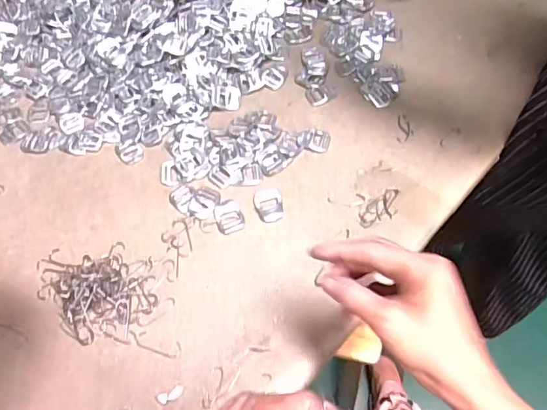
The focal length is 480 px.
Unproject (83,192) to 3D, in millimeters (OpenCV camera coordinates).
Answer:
(-224, -14, 557)

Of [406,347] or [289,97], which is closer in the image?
[406,347]

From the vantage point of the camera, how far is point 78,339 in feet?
1.516

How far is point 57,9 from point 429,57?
531 mm

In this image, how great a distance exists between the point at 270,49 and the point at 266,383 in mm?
435

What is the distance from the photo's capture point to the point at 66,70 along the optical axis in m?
0.658

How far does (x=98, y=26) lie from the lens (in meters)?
0.658

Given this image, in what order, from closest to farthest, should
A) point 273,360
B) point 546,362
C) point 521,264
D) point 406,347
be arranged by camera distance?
1. point 406,347
2. point 273,360
3. point 521,264
4. point 546,362

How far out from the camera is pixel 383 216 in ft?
1.684

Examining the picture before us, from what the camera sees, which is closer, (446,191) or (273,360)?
(273,360)

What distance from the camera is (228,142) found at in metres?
0.569

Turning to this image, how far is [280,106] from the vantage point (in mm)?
610

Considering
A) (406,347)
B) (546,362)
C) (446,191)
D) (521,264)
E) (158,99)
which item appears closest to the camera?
(406,347)

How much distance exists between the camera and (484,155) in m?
0.545

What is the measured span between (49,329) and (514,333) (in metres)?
1.233

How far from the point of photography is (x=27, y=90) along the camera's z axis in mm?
648

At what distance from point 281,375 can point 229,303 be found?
0.087 metres

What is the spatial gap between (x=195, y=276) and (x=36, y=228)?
0.196 m

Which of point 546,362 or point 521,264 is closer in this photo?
point 521,264

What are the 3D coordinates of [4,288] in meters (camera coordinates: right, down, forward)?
(-0.282, 0.087, 0.497)

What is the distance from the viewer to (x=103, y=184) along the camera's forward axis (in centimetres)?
56.4

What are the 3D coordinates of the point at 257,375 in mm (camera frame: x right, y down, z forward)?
(-15, 155, 434)

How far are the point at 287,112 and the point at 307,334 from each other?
287mm
